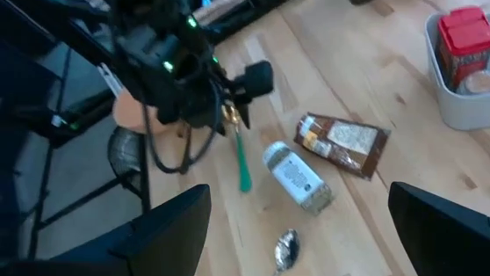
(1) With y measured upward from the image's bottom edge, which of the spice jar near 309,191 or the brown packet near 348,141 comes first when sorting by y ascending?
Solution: the spice jar
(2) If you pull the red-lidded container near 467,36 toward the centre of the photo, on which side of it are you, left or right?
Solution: left
